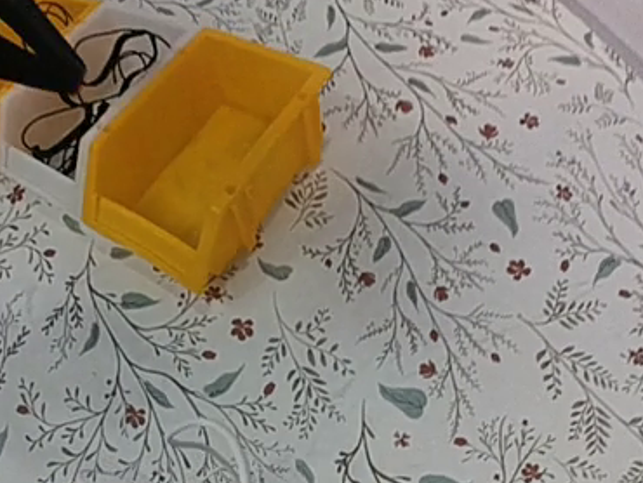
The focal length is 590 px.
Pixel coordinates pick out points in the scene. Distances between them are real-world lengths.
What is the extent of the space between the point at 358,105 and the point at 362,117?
0.014m

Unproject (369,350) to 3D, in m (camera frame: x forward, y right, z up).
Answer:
(0.390, 0.032, -0.072)

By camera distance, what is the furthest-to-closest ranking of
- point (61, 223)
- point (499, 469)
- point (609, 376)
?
point (61, 223) > point (609, 376) > point (499, 469)

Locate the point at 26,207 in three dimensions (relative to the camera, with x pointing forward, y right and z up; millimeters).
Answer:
(476, -258, 32)

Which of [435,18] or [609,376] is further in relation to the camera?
[435,18]

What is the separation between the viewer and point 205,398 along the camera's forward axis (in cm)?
38.1

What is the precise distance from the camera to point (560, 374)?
0.371m

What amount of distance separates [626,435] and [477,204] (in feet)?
0.657

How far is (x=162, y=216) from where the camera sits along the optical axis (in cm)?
45.1

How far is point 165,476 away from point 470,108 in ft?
1.229

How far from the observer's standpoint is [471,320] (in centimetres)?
39.6

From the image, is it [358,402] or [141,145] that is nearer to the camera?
[358,402]

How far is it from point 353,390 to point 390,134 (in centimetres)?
21.3

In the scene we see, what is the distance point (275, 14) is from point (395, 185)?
0.793 feet

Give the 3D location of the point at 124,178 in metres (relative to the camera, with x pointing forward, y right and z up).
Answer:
(0.432, -0.149, 0.049)

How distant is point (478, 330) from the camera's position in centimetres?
39.1

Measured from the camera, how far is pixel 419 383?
377 mm

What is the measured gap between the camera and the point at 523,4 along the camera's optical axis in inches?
21.90

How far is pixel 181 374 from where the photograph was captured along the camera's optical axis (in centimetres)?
39.0

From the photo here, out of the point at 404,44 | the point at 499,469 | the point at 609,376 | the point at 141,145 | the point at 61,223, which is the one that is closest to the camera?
the point at 499,469

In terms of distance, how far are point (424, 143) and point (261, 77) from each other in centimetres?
14.1

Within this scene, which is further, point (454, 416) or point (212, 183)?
point (212, 183)

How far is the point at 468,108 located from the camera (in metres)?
0.489
